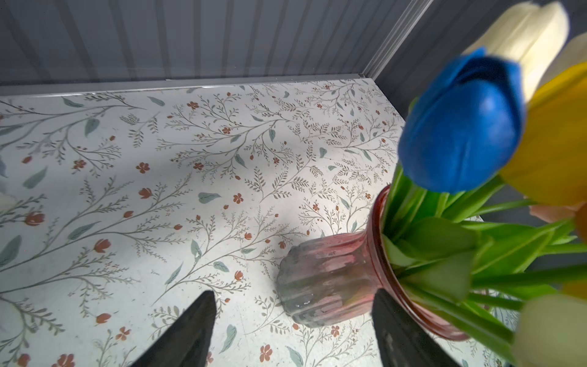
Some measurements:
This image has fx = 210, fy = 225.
1. Splitting the image down the middle and listing items per half, on which half's list, right or left, does the blue tulip seen at (x=463, y=130) appear?
A. left
B. right
B.
2. Is the claim 'the vase is nearer the camera than the blue tulip seen at (x=463, y=130)' true?
A. yes
B. no
B.
3. Assuming they are the same real size, which would fill less of this camera's frame, the vase or the white tulip seen at (x=526, y=35)?
A. the white tulip
B. the vase
B.
4. Knock the white tulip seen at (x=526, y=35) into the vase: which way does the vase go on camera, right or left?
A. right
B. left
B.
5. Would the white tulip seen at (x=526, y=35) have to move rightward in the picture to reach its centre?
A. no
B. yes
A.
